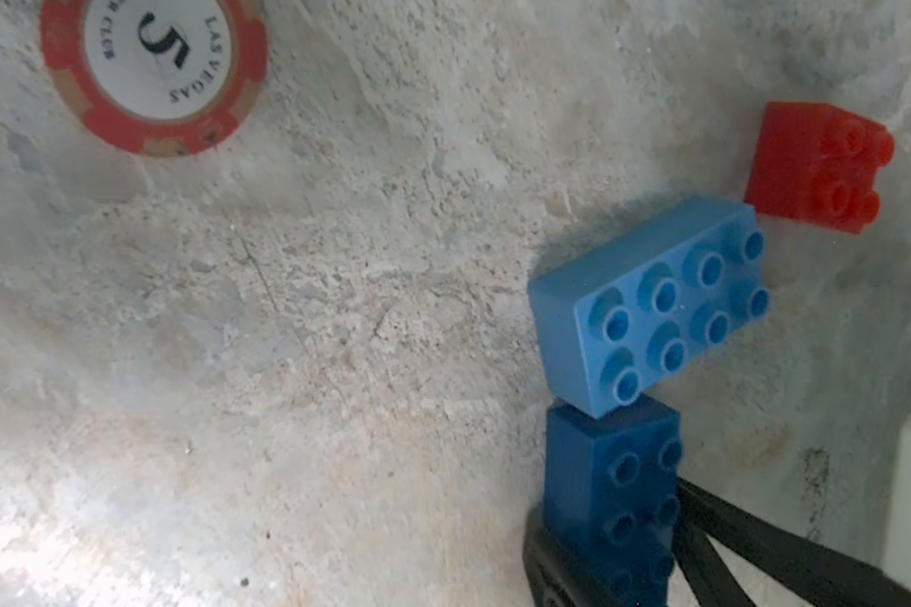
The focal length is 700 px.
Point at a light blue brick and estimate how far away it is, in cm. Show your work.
Position in the image: (640, 306)
Edges: (543, 361), (763, 247)
Size in the image = √((763 - 543)² + (361 - 247)²) = 248 px
Physical size ≈ 6.7 cm
Distance from the camera = focal length × physical size / size in the image = 700 × 6.7 / 248 = 18.9 cm
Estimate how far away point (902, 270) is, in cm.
26.2
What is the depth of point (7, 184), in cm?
12.5
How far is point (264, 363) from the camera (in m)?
0.15
